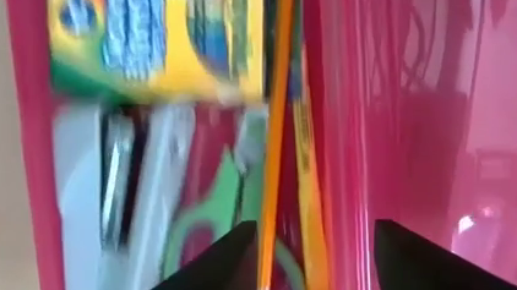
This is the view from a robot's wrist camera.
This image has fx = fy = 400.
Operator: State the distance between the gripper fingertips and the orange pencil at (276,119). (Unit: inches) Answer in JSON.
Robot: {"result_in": 3.9}
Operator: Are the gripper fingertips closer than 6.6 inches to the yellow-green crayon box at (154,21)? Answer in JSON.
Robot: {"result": true}
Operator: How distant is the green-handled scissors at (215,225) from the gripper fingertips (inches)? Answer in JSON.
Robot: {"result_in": 4.2}
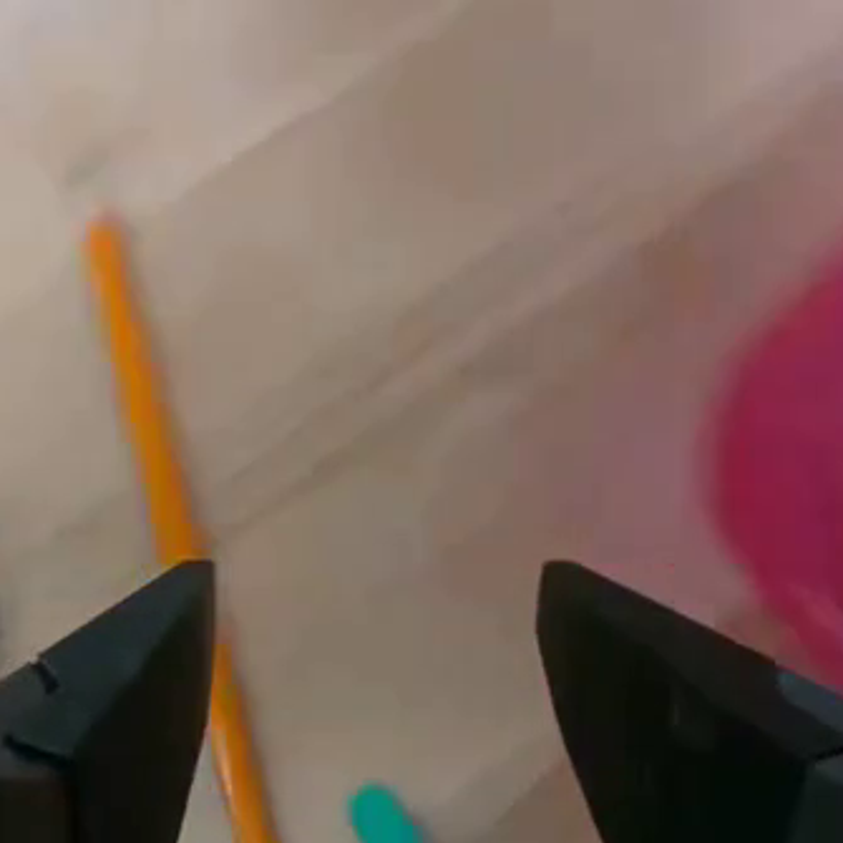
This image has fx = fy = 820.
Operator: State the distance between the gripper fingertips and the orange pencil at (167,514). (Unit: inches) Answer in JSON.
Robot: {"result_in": 3.0}
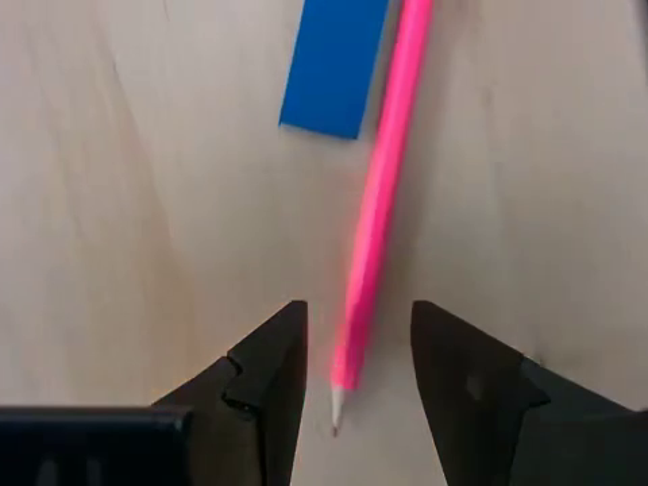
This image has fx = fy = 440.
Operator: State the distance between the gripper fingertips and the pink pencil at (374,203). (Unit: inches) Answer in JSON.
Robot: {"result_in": 1.3}
